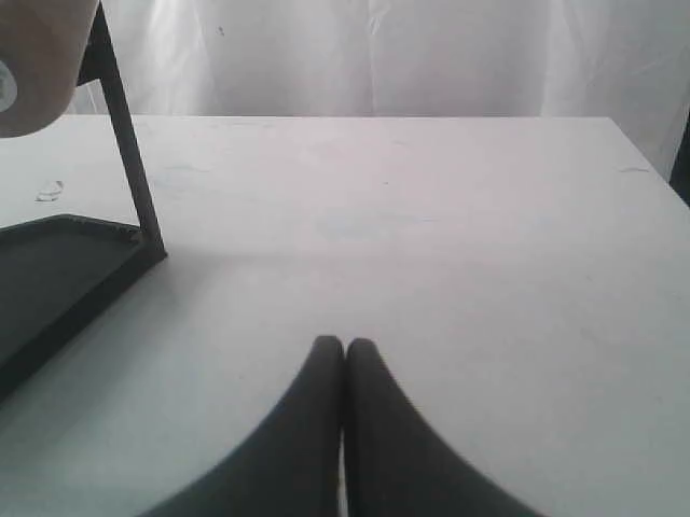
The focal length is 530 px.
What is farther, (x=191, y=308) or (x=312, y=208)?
(x=312, y=208)

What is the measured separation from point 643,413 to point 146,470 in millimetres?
275

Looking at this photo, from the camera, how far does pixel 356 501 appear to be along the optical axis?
3.28 inches

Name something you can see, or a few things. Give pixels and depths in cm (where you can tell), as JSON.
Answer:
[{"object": "pink mug", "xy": [32, 64]}, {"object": "white curtain", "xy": [377, 54], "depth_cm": 75.1}]

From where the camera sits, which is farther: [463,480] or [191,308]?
[191,308]

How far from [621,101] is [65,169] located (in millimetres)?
729

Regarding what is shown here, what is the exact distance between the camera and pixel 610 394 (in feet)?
1.028

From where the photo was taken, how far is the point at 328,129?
0.689 meters

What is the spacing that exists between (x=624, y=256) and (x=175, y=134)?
0.543 m

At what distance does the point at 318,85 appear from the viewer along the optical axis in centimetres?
78.2

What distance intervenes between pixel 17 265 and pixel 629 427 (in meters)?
0.449

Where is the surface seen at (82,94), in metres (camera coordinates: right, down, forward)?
(-0.405, -0.222, 0.833)

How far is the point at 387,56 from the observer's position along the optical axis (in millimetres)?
751

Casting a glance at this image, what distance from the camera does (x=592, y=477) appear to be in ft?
0.887

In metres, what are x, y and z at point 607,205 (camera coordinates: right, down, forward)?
(0.245, -0.029, 0.497)

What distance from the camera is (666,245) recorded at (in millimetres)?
440

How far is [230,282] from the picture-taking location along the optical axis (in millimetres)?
422

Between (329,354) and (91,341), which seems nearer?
(329,354)
